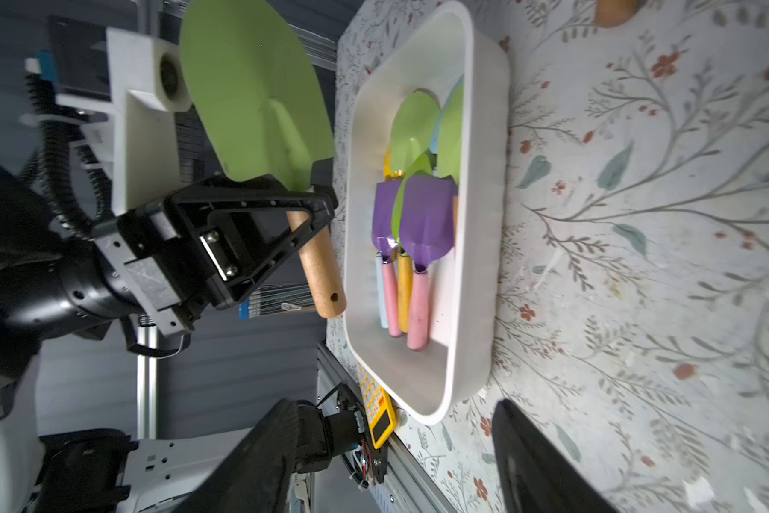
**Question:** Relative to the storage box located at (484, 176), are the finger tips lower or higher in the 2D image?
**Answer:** lower

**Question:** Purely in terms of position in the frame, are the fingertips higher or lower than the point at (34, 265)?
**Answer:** lower

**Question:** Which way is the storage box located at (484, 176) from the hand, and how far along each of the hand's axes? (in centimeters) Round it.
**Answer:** right: 7 centimetres / up: 3 centimetres / forward: 18 centimetres

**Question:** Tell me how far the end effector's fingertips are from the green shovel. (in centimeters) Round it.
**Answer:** about 17 centimetres

